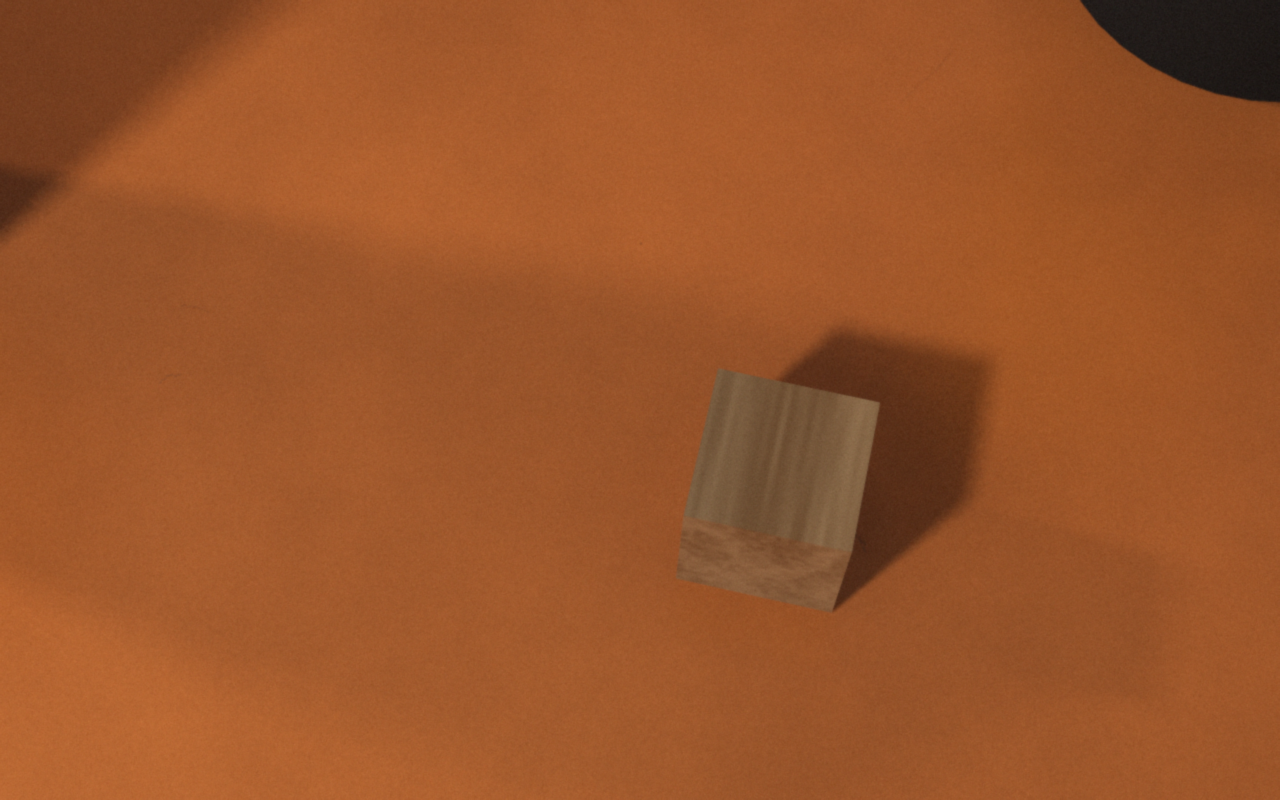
I want the one farther from the camera, the point at column 1051, row 198 or the block located at column 776, row 490. the point at column 1051, row 198
What's the depth to the point at column 1250, row 6? Round it. Spell it out. thirty-four centimetres
What distance separates the point at column 941, row 246 from the camera? Round it. Spell it out. thirty-four centimetres
